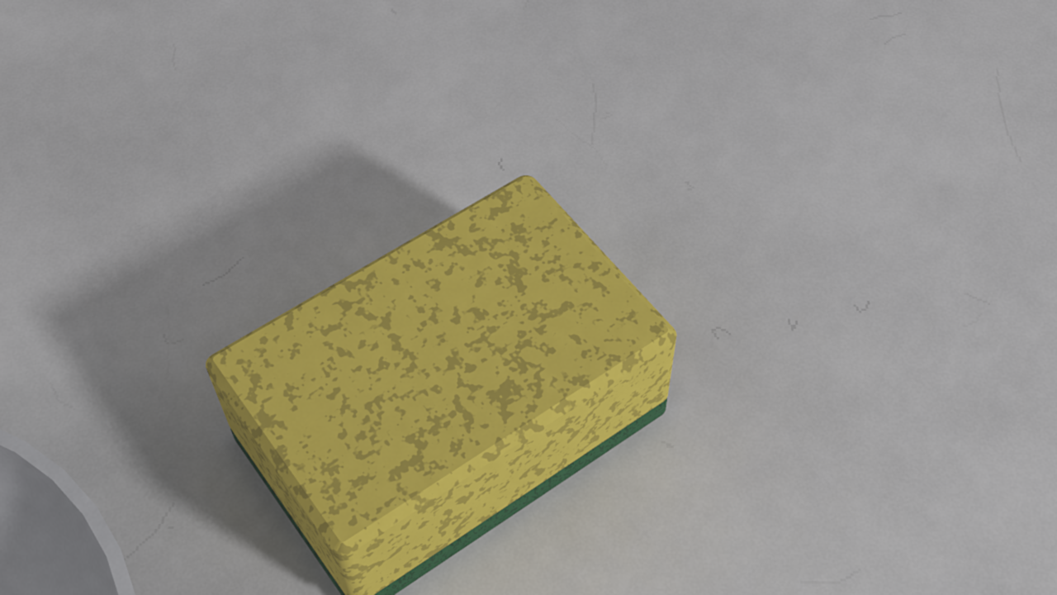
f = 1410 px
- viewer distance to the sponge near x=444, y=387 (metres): 0.298
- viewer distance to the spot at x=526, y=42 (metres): 0.400
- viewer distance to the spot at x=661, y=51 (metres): 0.397
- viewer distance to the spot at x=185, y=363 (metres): 0.343
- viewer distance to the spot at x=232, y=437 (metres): 0.332
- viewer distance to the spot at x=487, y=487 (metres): 0.299
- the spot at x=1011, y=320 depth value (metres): 0.347
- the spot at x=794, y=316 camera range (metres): 0.348
